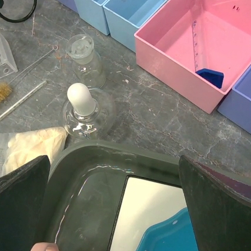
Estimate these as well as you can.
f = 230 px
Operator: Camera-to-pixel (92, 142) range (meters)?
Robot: 0.293
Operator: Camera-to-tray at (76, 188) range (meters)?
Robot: 0.327
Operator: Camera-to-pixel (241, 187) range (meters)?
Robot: 0.094
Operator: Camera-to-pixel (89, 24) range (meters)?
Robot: 0.431
